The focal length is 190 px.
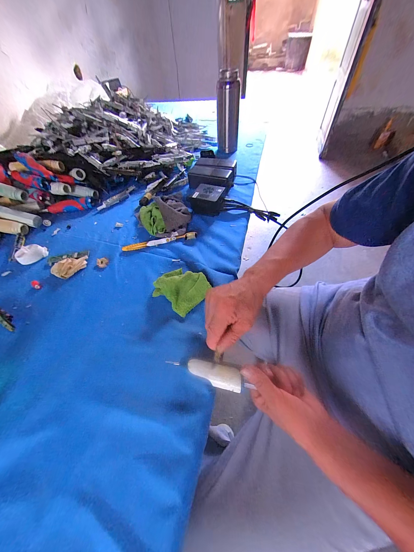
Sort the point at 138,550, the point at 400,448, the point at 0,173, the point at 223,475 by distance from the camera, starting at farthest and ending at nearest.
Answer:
the point at 0,173, the point at 223,475, the point at 400,448, the point at 138,550

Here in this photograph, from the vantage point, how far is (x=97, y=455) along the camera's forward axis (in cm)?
25.7

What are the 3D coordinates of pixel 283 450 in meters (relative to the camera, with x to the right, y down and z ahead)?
(0.131, 0.299, 0.330)

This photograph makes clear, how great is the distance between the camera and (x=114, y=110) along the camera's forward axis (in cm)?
72.6

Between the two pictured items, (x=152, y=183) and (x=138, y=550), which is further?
(x=152, y=183)

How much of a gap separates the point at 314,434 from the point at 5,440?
41.9 centimetres

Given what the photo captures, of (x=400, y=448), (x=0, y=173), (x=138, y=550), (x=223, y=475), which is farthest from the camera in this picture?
(x=0, y=173)

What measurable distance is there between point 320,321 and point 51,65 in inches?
66.83

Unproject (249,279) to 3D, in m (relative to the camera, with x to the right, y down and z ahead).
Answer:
(0.068, 0.005, 0.310)

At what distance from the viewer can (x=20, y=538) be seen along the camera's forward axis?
222mm

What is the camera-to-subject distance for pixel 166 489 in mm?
234

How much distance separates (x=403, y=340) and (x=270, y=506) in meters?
0.313

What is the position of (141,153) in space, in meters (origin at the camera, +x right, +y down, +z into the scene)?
(-0.213, -0.400, 0.633)

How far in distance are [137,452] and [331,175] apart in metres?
2.304

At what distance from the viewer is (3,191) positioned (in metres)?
0.538

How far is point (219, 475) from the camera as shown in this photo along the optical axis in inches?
13.43

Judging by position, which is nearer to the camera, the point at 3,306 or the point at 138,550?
the point at 138,550

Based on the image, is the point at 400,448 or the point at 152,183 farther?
the point at 152,183

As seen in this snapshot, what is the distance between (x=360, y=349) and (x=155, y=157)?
2.402 ft

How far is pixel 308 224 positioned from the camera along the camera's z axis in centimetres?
36.0

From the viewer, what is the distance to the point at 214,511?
0.313 m

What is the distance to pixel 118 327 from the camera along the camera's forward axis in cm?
35.9

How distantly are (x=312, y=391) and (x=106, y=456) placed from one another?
0.327 meters
